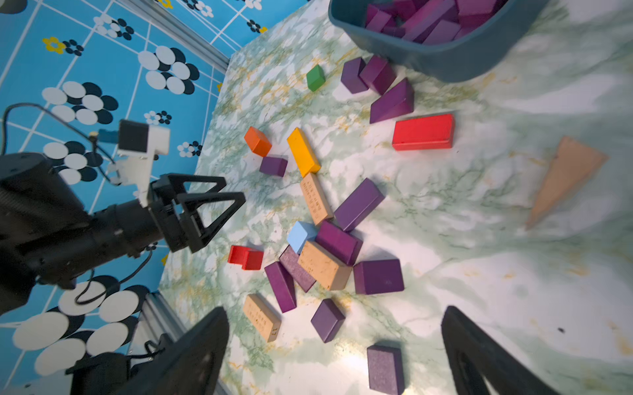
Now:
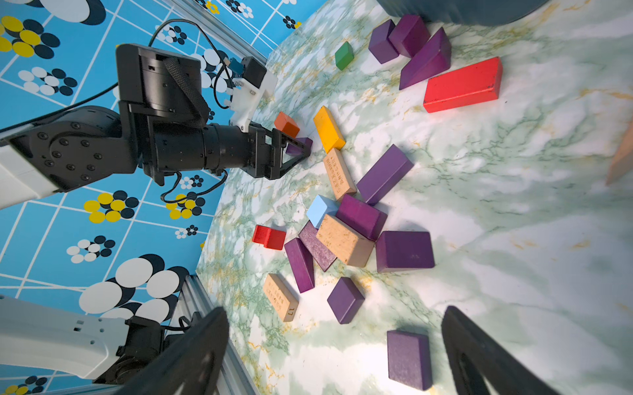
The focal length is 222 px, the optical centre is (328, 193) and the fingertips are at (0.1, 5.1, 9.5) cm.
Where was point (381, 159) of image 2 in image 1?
[355, 191]
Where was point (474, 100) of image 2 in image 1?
[433, 147]
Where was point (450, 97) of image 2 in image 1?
[415, 142]
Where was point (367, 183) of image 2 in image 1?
[344, 213]
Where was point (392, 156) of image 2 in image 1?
[365, 190]
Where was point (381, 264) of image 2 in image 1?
[360, 290]
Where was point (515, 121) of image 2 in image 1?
[464, 170]
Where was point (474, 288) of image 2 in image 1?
[435, 308]
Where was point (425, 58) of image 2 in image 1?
[393, 102]
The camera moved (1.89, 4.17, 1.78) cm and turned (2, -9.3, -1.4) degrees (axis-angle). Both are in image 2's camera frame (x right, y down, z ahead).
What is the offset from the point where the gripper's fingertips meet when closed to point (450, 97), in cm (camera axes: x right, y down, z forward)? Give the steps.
In image 1: (415, 142)
Lens distortion: small
Corrected for the turn = (415, 142) rotated by (-2, 9.3, 1.4) degrees = (460, 149)
Disparity in y = 149 - 97 = 52 px
Pixels from centre = 149 - 193 = -44 px
Depth = (focal length · move down - pixels from centre · move ahead) / disparity = (222 · 4.17 - (-44) · 1.78) / 52 = (925.74 - (-78.32)) / 52 = 1004.06 / 52 = 19.3 cm
Right of the camera ≈ 10.6 cm
Down from the camera ≈ -7.8 cm
From the fingertips = (right, down, depth) - fingertips = (10.6, -7.8, 19.3) - (0.1, 5.1, 9.5) = (10.5, -12.9, 9.8) cm
Between the fingers? no
